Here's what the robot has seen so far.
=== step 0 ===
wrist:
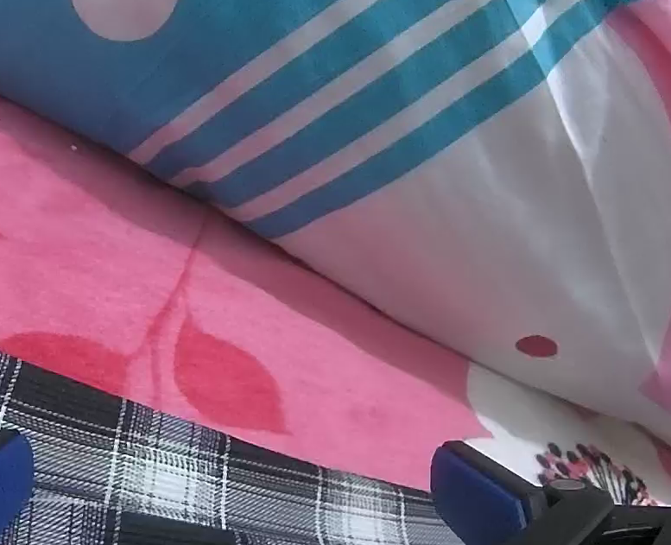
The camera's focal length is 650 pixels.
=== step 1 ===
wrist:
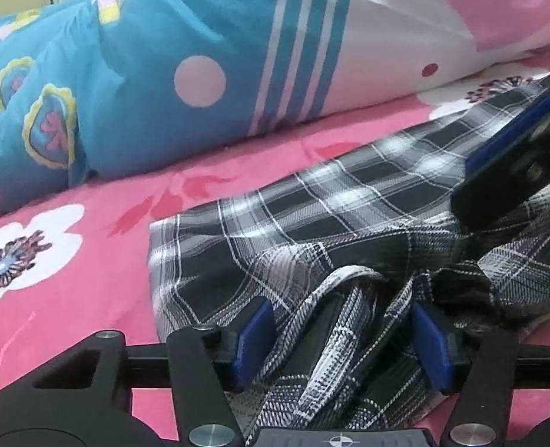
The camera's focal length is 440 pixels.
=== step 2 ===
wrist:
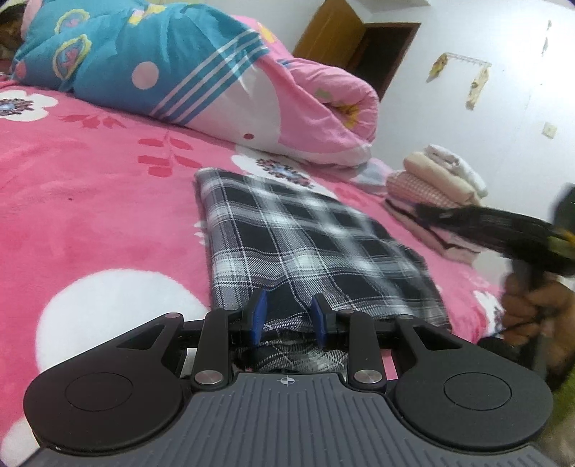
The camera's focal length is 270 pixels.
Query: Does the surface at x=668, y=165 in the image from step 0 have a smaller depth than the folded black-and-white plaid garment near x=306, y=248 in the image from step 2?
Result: No.
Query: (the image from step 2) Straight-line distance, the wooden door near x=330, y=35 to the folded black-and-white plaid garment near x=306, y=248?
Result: 280.6 cm.
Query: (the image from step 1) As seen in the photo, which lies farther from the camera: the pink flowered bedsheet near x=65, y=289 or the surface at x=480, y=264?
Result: The pink flowered bedsheet near x=65, y=289.
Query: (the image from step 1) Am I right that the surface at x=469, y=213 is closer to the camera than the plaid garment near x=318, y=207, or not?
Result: Yes.
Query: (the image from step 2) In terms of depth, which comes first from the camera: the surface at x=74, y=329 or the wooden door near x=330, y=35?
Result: The surface at x=74, y=329.
